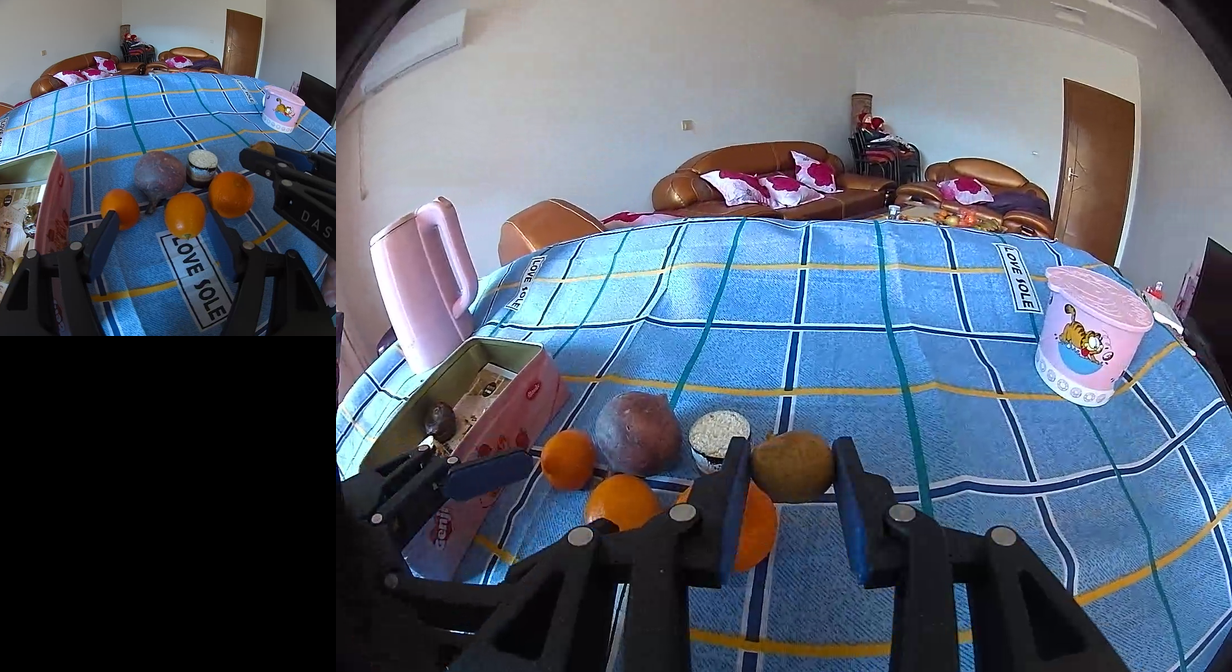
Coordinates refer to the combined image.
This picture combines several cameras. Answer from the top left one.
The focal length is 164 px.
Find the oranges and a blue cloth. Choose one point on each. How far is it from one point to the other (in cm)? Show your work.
Oranges: pixel (184, 215), depth ≈ 12.1 cm
Blue cloth: pixel (140, 117), depth ≈ 27.7 cm
Offset in the image plane ≈ 14.1 cm
Depth offset = 27.7 − 12.1 = 15.6 cm
Distance = √(offset in the image plane² + depth offset²) = √(14.1² + 15.6²) = 21.0 cm
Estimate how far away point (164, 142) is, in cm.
23.3
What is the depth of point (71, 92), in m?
0.286
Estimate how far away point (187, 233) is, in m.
0.121
